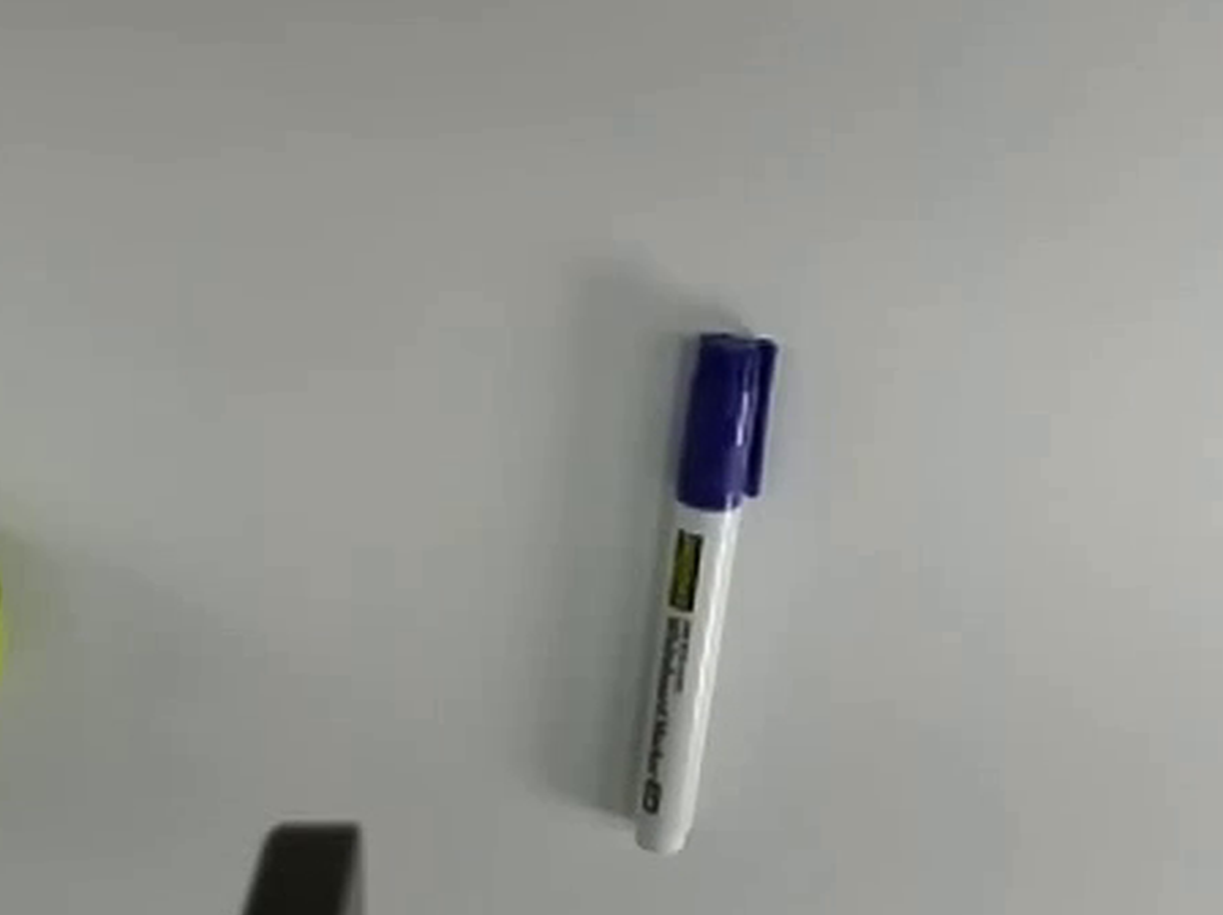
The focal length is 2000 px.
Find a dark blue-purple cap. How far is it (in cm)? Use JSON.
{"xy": [736, 363], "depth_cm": 43.9}
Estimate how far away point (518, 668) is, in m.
0.48
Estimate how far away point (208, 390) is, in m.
0.45
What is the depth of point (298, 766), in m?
0.49
